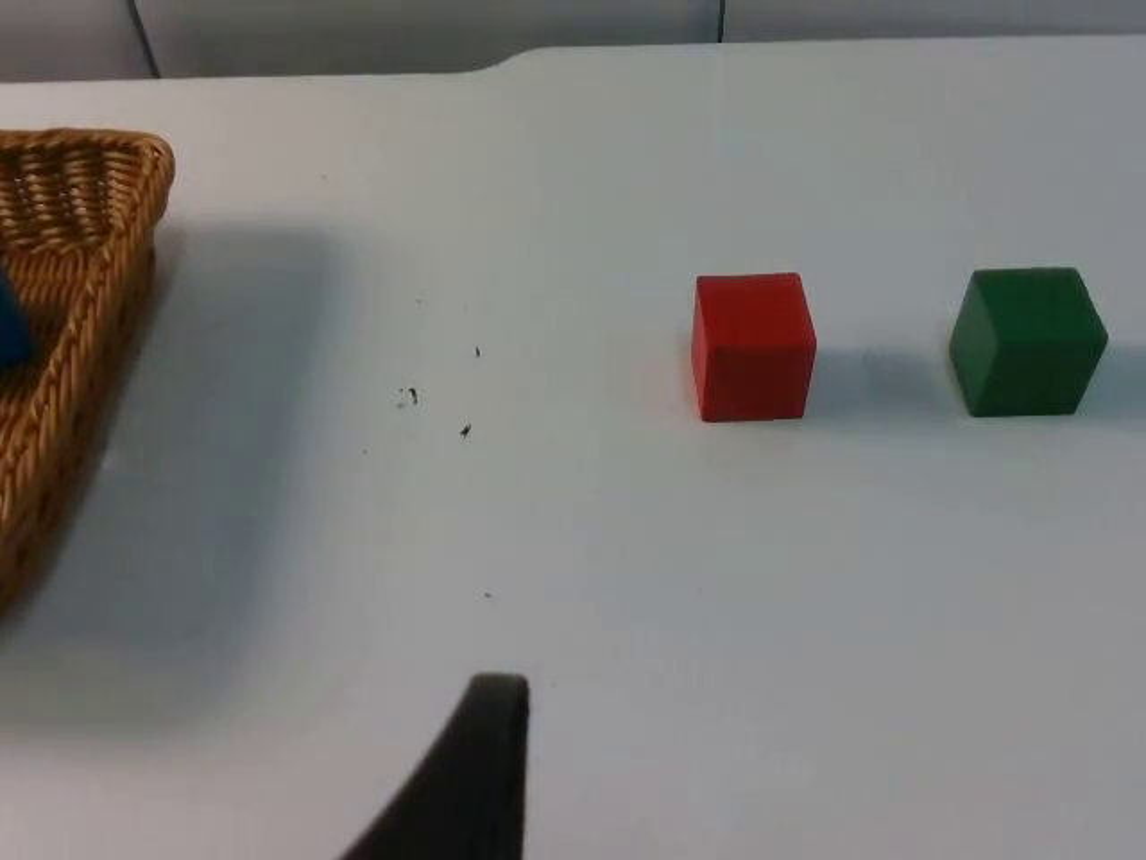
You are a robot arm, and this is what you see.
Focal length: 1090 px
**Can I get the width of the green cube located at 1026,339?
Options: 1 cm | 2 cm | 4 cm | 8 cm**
8 cm

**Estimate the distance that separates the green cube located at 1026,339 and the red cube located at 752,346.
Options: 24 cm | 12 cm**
12 cm

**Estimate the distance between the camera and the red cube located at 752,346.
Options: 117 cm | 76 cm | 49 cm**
49 cm

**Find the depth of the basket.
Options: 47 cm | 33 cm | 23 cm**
47 cm

